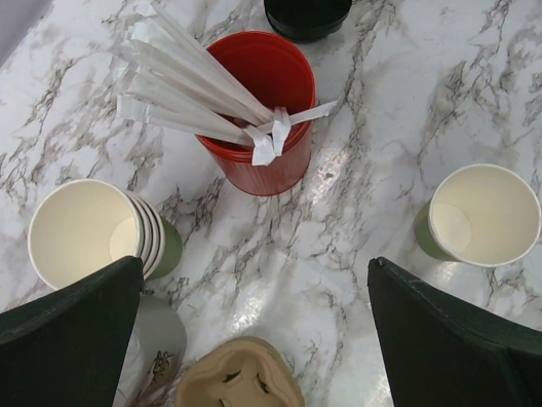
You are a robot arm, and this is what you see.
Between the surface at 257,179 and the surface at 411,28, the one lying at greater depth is the surface at 411,28.
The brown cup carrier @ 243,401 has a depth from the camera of 39.3 centimeters.
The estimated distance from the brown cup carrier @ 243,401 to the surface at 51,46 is 48.9 centimeters.
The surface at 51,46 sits 51.9 centimeters from the camera.
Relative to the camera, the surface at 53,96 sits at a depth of 50.5 centimeters.
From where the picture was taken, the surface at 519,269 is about 42.2 centimeters away.
